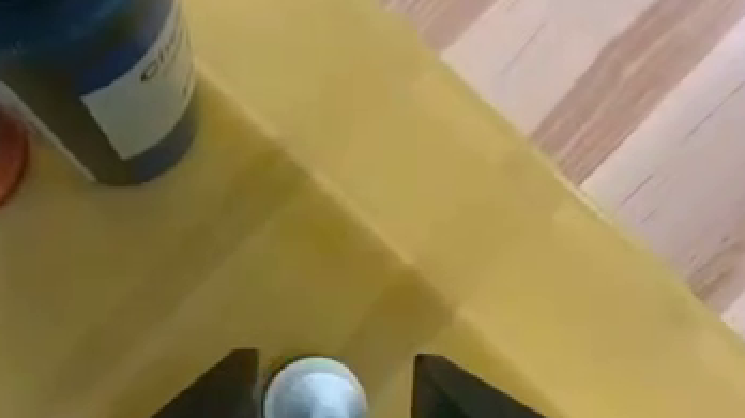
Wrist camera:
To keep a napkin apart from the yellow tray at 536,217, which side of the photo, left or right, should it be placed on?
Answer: Left.
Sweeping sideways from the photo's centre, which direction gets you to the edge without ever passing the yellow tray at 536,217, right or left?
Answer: Left.
